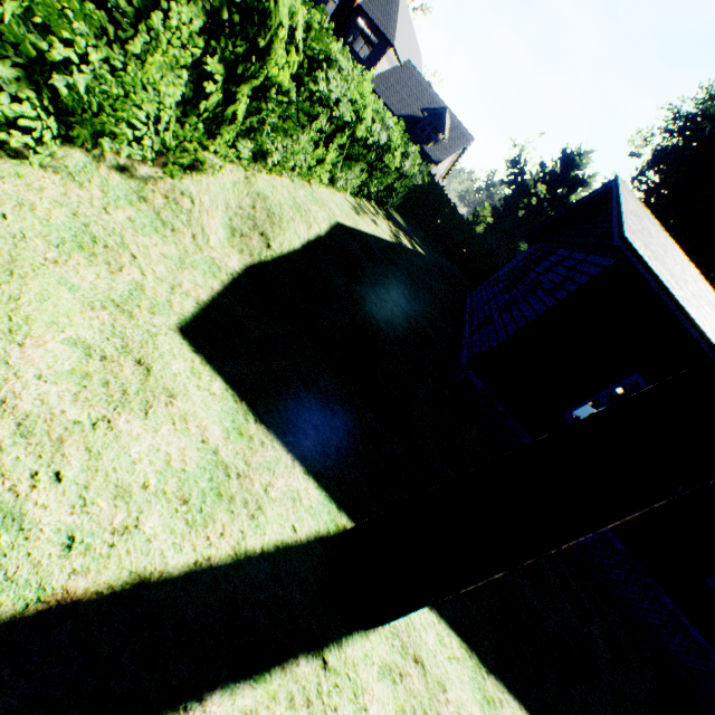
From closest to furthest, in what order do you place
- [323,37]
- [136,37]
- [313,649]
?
1. [313,649]
2. [136,37]
3. [323,37]

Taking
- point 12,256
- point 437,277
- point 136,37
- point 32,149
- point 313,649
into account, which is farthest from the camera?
point 437,277

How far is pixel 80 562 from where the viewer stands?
2.24m

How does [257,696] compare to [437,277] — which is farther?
[437,277]

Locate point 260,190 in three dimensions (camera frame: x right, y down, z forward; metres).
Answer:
(-1.74, -3.01, 6.45)

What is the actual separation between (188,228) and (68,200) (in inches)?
55.6

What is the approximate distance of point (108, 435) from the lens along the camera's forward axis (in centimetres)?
281

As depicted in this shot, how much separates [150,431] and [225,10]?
4.39 meters

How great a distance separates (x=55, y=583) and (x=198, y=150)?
5.67 meters

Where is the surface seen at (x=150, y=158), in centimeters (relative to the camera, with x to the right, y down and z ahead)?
(-251, -242, 433)

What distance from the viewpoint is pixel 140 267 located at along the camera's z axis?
4168mm

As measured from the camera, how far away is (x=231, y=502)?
321 cm

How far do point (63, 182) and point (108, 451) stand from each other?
340 centimetres

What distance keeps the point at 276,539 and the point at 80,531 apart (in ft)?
5.03

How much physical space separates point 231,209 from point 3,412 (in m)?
4.67

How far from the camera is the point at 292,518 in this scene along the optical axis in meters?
3.56

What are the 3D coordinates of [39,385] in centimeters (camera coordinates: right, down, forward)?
(-238, 21, 268)

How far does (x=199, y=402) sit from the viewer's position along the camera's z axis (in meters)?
3.61

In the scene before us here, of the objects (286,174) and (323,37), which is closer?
(323,37)

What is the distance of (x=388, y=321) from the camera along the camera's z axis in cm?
777

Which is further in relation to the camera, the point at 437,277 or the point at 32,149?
the point at 437,277

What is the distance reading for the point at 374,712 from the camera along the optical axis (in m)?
2.98

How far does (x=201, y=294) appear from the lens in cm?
467
